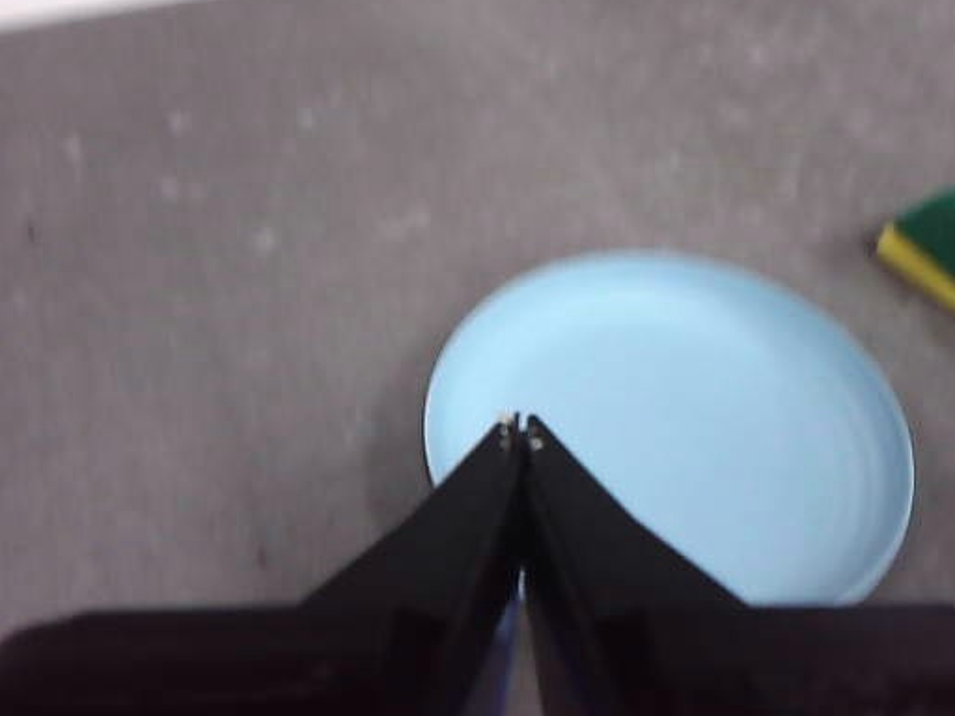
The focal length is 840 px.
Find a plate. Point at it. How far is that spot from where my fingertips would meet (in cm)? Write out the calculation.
Where the fingertips would meet: at (519, 445), depth ≈ 13.3 cm
Plate: at (722, 407), depth ≈ 39.0 cm
Ahead = object depth - fingertip depth = 39.0 - 13.3 = 25.7 cm
Right of the fingertips ≈ 9.3 cm
Down from the fingertips ≈ 3.5 cm
Distance = √(ahead² + right² + down²) = √(25.7² + 9.3² + 3.5²) = 27.6 cm
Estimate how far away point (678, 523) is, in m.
0.346
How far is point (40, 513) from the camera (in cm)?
35.0
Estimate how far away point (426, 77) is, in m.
0.613
